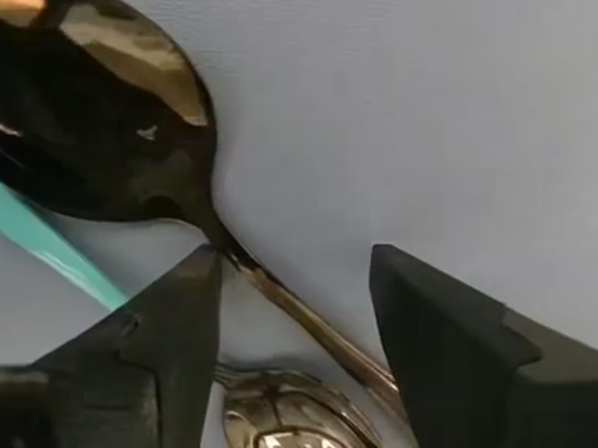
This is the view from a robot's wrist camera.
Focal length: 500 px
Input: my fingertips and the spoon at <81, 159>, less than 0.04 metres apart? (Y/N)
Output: N
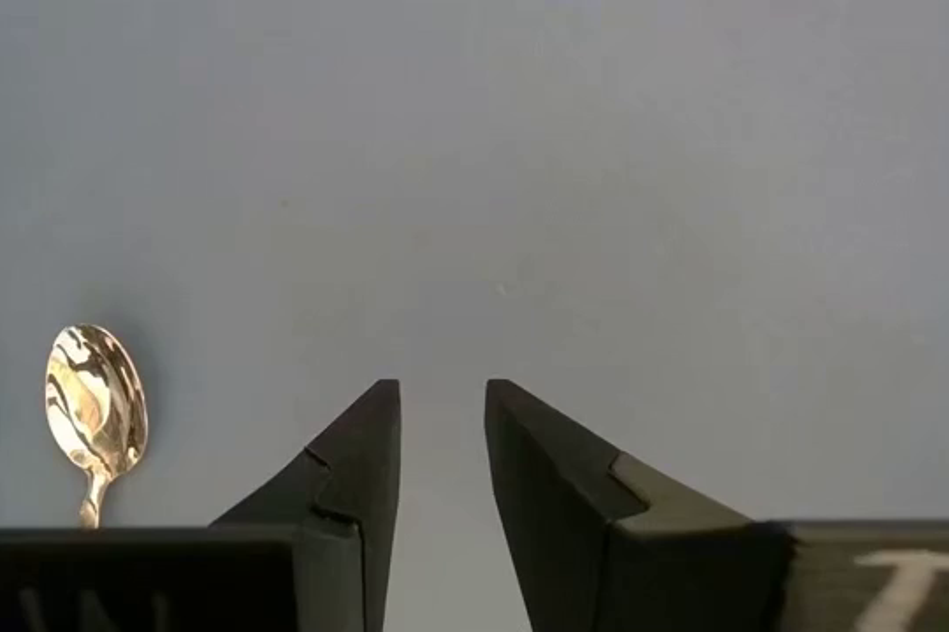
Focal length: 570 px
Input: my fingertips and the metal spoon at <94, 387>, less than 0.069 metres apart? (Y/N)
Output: N
